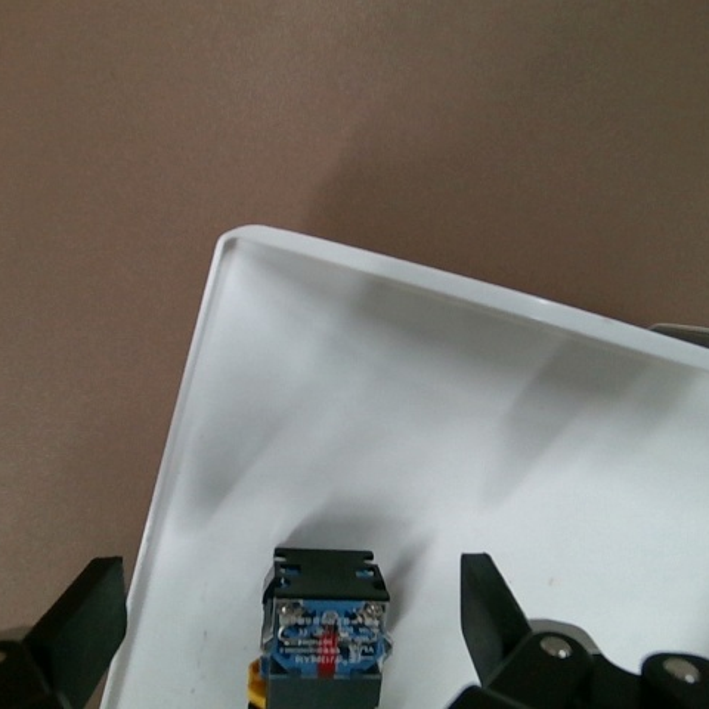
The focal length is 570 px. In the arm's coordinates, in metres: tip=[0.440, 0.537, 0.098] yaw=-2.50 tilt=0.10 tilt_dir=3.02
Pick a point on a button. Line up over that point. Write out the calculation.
Button: pixel (324, 632)
Spot straight below the gripper: (291, 531)
Gap right in the image ≈ 0.008 m
Gap up in the image ≈ -0.017 m
Image right, in the arm's axes = (cos(yaw), sin(yaw)) = (cos(-2.50), sin(-2.50)) = (-0.801, -0.598)
Image up, in the arm's axes = (-sin(yaw), cos(yaw)) = (0.598, -0.801)
Move = gap right * image right + gap up * image up = 0.008 * (-0.801, -0.598) + (-0.017) * (0.598, -0.801) = (-0.017, 0.009) m
Goal = tip + move = (0.440, 0.537) + (-0.017, 0.009) = (0.423, 0.546) m
Distance to move = sqrt((-0.017)^2 + 0.009^2) = 0.019 m
Lined up to begin with (within 0.02 m)? 0.019 < 0.02, so yes
